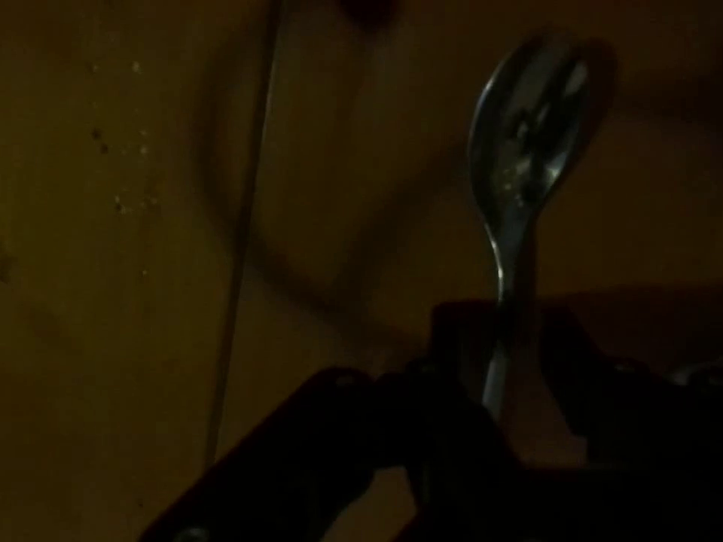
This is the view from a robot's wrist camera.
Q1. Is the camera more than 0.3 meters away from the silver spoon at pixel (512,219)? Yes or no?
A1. no

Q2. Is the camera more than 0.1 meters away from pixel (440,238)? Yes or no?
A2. yes

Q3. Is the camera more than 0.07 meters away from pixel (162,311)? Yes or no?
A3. yes

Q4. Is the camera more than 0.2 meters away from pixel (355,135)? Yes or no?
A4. no

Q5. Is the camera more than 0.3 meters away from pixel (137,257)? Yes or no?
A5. no

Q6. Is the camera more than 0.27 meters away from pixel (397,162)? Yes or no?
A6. no

